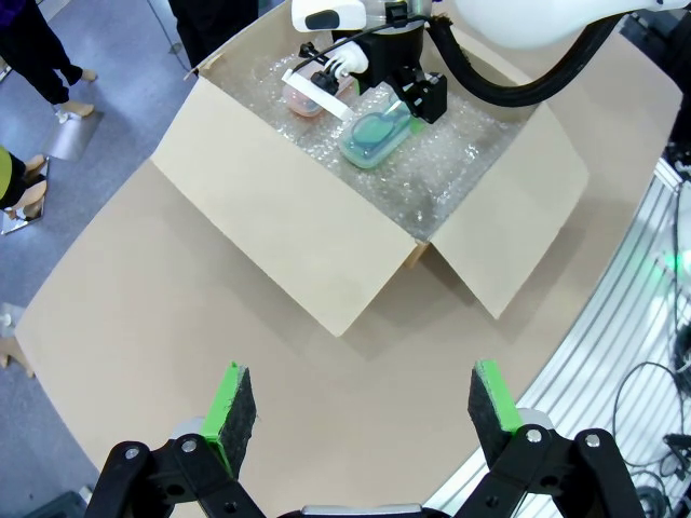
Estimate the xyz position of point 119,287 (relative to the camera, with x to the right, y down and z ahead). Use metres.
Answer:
(-0.310, 0.031, 0.476)

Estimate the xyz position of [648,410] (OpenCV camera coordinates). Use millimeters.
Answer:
(572, 275, 541)

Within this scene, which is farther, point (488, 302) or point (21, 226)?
point (21, 226)

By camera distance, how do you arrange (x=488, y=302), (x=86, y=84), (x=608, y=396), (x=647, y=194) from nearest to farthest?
(x=488, y=302) → (x=608, y=396) → (x=647, y=194) → (x=86, y=84)

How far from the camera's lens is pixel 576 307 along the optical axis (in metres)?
0.449

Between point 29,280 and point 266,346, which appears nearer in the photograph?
point 266,346

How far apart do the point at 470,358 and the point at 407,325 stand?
0.087m

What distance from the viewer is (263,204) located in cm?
41.2

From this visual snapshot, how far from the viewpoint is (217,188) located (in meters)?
0.429

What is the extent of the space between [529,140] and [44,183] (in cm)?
211.5

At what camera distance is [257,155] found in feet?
1.349

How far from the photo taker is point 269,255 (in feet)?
1.361

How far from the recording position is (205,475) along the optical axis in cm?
8.2

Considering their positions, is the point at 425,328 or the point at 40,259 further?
the point at 40,259

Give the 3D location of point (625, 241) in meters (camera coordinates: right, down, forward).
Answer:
(0.534, -0.045, 0.610)

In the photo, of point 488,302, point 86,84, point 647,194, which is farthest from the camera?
point 86,84

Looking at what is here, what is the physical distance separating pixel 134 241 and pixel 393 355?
0.379 metres

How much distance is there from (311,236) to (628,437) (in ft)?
2.191

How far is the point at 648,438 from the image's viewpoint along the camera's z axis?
52.9 centimetres

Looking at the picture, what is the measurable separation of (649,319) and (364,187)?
23.65 inches

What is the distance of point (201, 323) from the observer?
1.516 feet

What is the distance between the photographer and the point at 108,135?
5.569 ft

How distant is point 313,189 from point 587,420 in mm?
587
